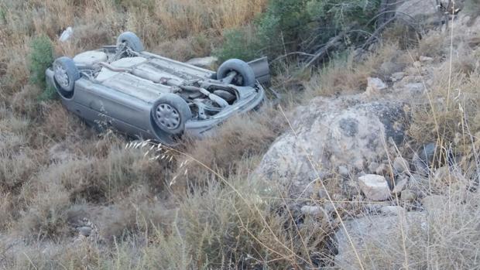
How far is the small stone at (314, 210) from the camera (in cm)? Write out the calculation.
Opposite edges: (300, 210), (324, 211)
Real size ≈ 16.6 cm
Apparent size = √((324 − 300)² + (211 − 210)²) = 24 px
Focal length ≈ 610 px
Depth = focal length × real size ÷ apparent size = 610 × 16.6 ÷ 24 = 421.9 cm
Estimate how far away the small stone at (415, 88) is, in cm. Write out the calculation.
Opposite edges: (405, 88), (424, 87)
Real size ≈ 16.7 cm
Apparent size = √((424 − 405)² + (88 − 87)²) = 19 px
Depth = focal length × real size ÷ apparent size = 610 × 16.7 ÷ 19 = 536.2 cm
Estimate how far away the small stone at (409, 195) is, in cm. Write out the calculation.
Opposite edges: (400, 195), (417, 195)
Real size ≈ 11.3 cm
Apparent size = 417 − 400 = 17 px
Depth = focal length × real size ÷ apparent size = 610 × 11.3 ÷ 17 = 405.5 cm
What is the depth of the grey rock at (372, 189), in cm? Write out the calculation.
Opposite edges: (359, 187), (389, 187)
Real size ≈ 20.8 cm
Apparent size = 389 − 359 = 30 px
Depth = focal length × real size ÷ apparent size = 610 × 20.8 ÷ 30 = 422.9 cm
